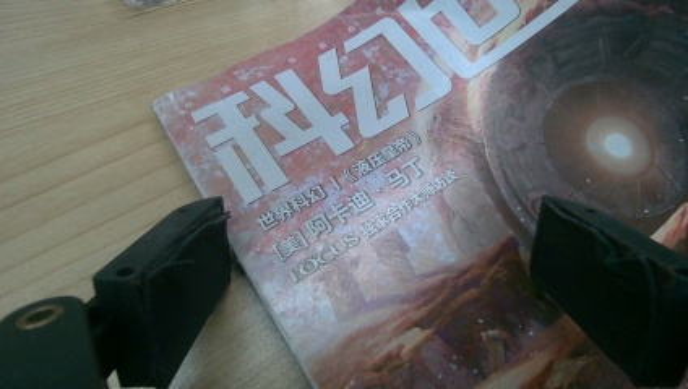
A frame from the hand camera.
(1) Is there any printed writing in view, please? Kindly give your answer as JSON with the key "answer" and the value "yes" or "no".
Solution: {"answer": "yes"}
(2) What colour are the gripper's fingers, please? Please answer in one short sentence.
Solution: The gripper's fingers are black.
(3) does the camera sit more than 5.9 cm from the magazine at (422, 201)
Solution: Yes
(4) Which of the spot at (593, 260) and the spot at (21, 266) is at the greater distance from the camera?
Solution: spot at (21, 266)
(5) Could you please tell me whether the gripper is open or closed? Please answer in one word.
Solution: Open
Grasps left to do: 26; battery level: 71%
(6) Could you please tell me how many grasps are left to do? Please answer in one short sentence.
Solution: There are 26 grasps left to do.
